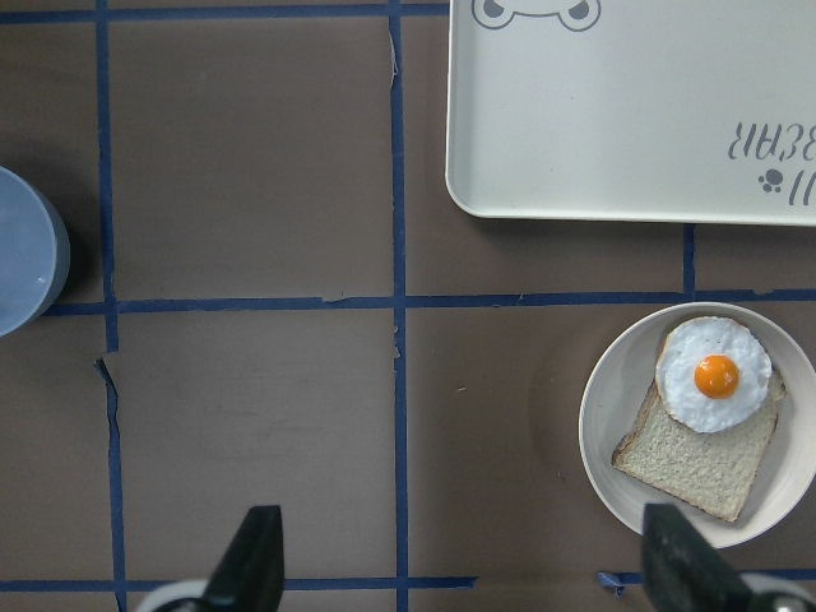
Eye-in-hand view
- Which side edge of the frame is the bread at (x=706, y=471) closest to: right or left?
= right
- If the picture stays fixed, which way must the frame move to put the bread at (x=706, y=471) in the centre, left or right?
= right
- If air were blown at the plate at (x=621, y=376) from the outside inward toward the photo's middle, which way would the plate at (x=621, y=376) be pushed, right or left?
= left
